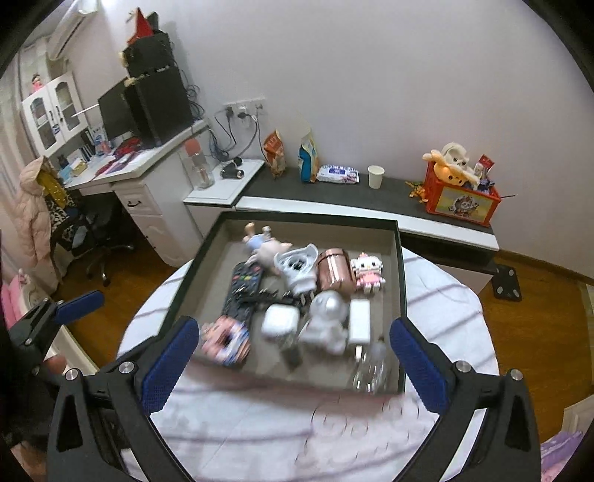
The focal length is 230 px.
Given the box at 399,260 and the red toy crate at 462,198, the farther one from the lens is the red toy crate.
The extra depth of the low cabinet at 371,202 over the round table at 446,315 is 64.7 cm.
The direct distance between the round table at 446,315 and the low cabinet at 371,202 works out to 72.3 cm.
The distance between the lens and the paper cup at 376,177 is 91.2 cm.
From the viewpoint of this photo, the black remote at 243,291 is 30.2 cm away.
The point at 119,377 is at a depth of 5.5 cm.
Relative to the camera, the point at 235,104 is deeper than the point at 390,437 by 76.8 cm.
